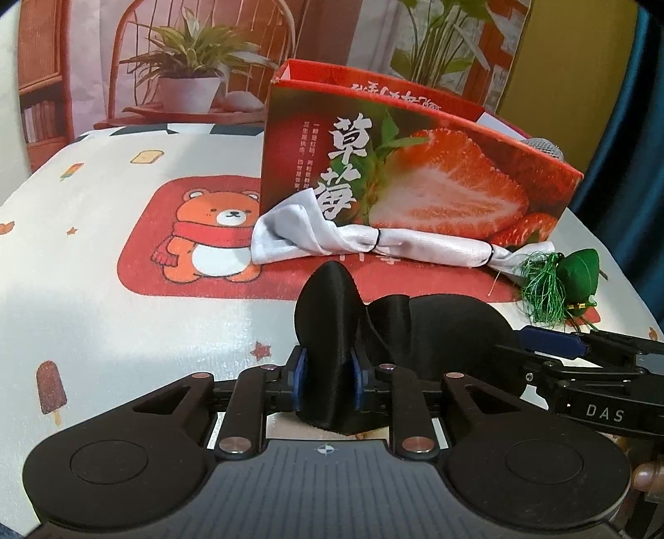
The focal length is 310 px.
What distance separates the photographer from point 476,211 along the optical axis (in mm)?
244

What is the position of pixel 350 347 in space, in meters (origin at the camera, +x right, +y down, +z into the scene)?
(0.009, 0.028, 0.122)

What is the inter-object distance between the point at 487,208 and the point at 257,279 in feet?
0.658

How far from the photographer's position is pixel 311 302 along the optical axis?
13.7 cm

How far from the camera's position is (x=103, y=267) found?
7.55 inches

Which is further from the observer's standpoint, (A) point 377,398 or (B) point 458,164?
(B) point 458,164

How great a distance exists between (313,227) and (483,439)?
176 millimetres

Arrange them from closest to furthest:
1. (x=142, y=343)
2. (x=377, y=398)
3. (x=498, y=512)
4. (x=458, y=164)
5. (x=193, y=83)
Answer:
(x=498, y=512) < (x=377, y=398) < (x=142, y=343) < (x=458, y=164) < (x=193, y=83)

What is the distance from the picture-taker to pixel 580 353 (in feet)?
0.523

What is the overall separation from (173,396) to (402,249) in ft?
0.682

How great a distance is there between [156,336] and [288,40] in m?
0.584

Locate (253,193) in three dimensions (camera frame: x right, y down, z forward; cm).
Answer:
(-7.3, -8.5, 29.7)

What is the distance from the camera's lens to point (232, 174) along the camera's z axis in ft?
1.049

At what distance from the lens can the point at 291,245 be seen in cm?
22.0

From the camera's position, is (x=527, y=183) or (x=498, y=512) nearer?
(x=498, y=512)

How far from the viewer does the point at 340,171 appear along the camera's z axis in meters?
0.216

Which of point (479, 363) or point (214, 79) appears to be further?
point (214, 79)

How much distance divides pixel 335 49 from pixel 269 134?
0.469m

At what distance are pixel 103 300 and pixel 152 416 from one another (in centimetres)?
15.6

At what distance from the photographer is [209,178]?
1.006 ft

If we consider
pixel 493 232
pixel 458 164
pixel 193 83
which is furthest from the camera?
pixel 193 83

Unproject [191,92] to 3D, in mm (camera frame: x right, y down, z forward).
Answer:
(-281, -385, 513)

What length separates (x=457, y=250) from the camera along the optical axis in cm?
24.8
